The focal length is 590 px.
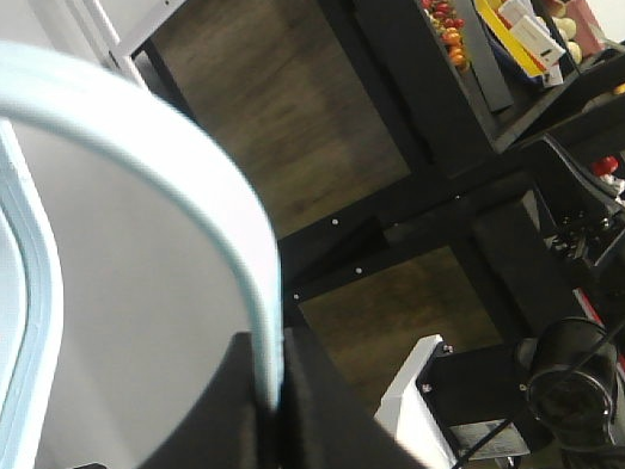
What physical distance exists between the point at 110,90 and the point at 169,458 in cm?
5.0

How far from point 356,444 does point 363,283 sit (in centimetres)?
127.9

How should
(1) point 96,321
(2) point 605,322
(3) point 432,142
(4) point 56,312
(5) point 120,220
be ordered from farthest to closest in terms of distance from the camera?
(5) point 120,220
(1) point 96,321
(3) point 432,142
(2) point 605,322
(4) point 56,312

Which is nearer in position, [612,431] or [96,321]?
[612,431]

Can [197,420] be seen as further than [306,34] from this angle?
No

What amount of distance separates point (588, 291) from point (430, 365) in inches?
8.10

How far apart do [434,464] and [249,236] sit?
0.461 m

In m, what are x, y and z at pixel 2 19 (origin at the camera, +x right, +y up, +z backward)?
(-0.698, 0.486, -1.302)

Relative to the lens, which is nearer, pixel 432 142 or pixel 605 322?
pixel 605 322

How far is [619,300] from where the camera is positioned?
1.470 feet

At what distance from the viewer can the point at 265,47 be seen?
48.27 inches

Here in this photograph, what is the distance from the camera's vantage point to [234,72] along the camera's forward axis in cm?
128.8

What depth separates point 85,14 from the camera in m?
1.420

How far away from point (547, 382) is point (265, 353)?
1.357 ft

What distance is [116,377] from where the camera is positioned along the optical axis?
1268mm

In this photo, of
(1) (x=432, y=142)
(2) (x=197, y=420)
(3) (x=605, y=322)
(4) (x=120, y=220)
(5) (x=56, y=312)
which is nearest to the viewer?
(2) (x=197, y=420)

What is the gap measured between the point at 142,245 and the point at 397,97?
0.707 metres

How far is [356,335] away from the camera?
141.1 cm

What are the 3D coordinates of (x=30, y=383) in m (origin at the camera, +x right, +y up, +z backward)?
(-0.127, -0.067, -0.263)

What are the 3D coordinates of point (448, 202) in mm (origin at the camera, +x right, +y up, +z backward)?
(254, 61, -1141)

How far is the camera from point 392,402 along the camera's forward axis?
0.582m

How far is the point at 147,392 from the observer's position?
1350 millimetres

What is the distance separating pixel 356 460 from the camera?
0.077 metres
